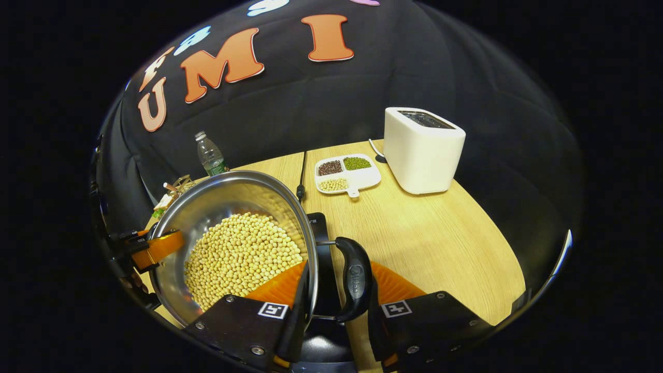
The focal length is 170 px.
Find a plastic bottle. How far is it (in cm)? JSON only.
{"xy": [210, 154], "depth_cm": 33.3}
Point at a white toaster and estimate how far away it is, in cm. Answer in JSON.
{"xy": [422, 150], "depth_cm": 23.5}
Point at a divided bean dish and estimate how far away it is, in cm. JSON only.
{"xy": [347, 173], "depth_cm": 38.7}
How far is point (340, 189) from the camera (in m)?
0.347
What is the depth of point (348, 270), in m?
0.111
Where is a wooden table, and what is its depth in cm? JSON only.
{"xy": [440, 233], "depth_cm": 22.5}
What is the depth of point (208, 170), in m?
0.351
